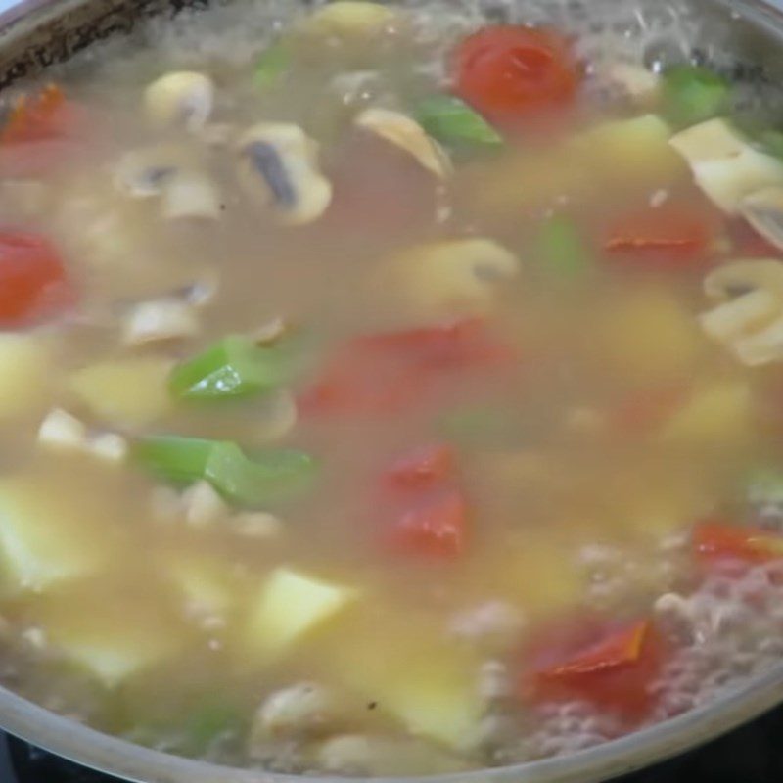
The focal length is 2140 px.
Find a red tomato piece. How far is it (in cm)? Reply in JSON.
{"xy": [402, 368], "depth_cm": 50.7}
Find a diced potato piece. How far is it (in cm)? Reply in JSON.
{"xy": [414, 675], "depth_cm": 44.6}
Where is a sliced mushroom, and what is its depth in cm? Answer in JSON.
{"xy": [451, 276], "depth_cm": 53.0}
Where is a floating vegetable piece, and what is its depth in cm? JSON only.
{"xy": [229, 469], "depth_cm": 48.1}
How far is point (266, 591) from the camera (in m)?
0.463
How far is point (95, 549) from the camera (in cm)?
47.1
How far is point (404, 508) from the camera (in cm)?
47.7
